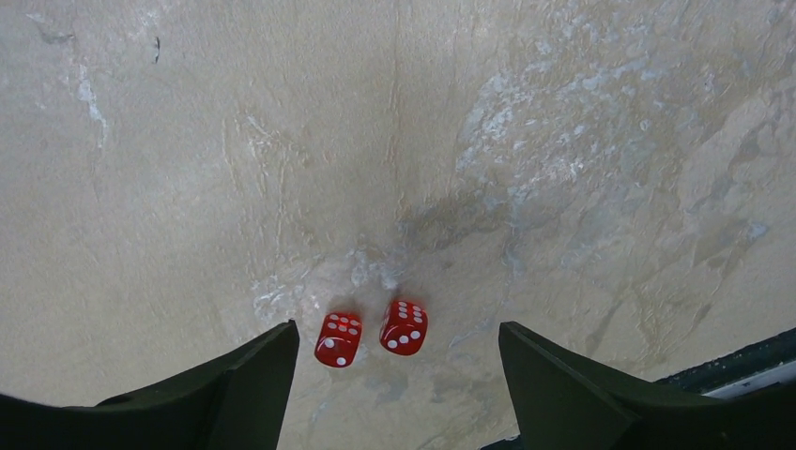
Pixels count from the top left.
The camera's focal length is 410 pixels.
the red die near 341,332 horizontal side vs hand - left
